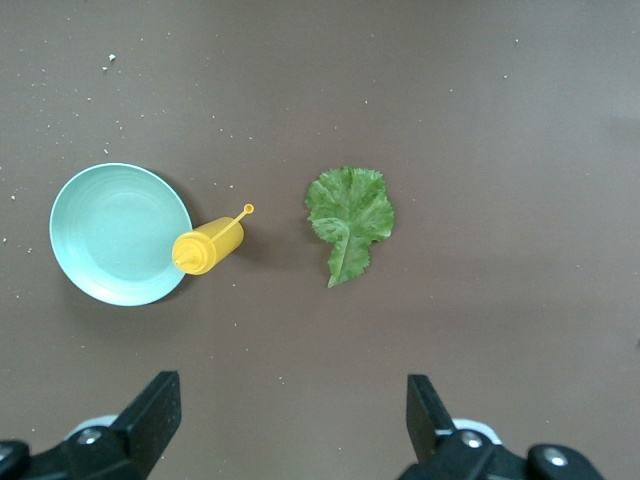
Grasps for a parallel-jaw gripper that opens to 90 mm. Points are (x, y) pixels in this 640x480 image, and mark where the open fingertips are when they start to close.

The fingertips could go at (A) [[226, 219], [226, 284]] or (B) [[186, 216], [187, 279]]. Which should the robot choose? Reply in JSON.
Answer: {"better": "B", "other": "slips"}

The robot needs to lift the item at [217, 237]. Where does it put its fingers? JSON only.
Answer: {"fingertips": [[182, 223], [217, 275]]}

